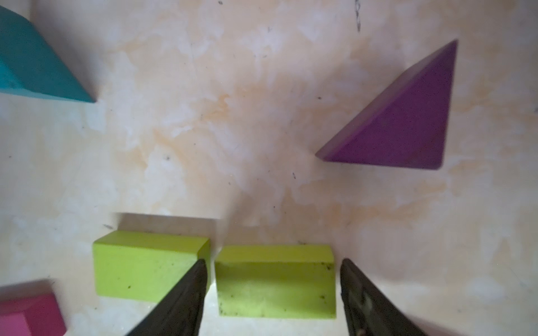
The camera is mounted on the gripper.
Prompt: Please, the length of the lime brick seen at [277, 281] (millimeters)? Roughly is fine. Just the number.
Response: 59

Prompt: please estimate depth for the lime brick seen at [277, 281]
(in millimeters) Roughly is fine. Just the number.
Response: 93

